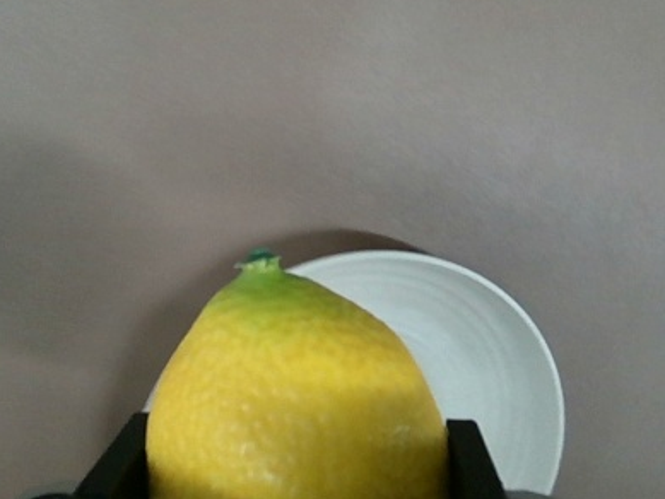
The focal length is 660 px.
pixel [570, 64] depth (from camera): 11.8 inches.
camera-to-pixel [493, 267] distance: 12.4 inches.
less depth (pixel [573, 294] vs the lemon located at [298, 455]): The lemon located at [298, 455].
